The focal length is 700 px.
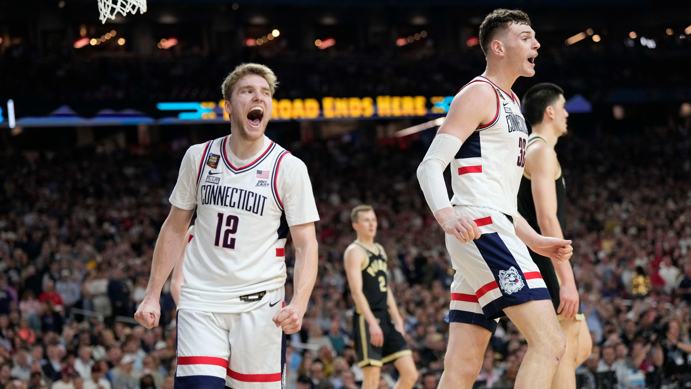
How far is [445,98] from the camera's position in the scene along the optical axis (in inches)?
914

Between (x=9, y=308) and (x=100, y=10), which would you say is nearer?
(x=100, y=10)

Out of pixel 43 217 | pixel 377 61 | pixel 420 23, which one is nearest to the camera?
pixel 43 217

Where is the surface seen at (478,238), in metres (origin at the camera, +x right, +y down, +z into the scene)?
(0.75, 0.24, 3.90)

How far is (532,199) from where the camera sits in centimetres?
541

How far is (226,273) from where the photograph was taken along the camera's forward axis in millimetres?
4094

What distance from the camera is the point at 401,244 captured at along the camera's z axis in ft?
61.0

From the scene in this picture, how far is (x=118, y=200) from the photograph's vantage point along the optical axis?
66.8ft

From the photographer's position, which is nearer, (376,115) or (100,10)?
(100,10)

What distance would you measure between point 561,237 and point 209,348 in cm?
267

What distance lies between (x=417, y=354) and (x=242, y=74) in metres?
9.01

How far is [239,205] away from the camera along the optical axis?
4.17m

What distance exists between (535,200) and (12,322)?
1023 cm

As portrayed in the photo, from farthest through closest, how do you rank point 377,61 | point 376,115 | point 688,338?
point 377,61 → point 376,115 → point 688,338

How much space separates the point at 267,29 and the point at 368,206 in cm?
2473

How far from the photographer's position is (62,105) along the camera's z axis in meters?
20.1

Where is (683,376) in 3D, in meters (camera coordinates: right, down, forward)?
(4.81, 2.58, 9.93)

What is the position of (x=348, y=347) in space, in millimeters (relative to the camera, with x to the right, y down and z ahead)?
(58, 2621, 11969)

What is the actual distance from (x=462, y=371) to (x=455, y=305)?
0.42m

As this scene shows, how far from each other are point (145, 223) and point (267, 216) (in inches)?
575

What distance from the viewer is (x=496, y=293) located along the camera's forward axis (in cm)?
401

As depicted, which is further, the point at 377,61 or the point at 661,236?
the point at 377,61

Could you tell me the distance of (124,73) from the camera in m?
23.1
